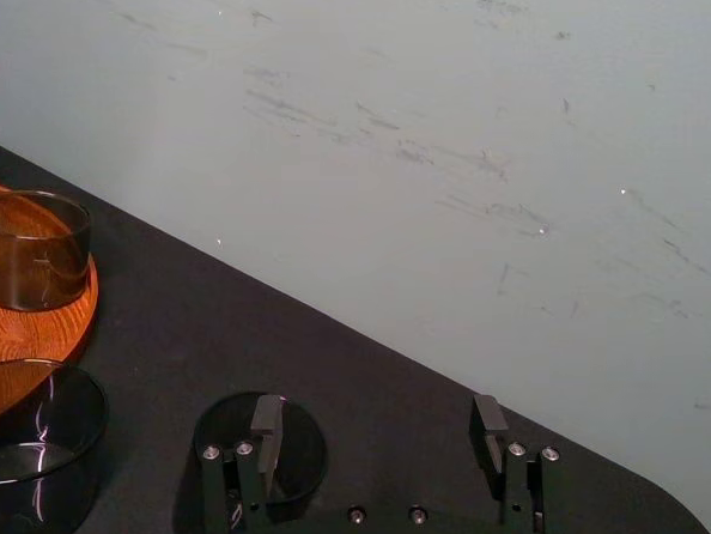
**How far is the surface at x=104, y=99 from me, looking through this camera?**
457 mm

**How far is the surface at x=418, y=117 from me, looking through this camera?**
372 mm

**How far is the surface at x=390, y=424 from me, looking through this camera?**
343 mm

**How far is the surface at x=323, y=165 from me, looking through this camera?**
409 mm

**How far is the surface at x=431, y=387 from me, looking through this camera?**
398 mm

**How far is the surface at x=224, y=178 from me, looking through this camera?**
442 mm

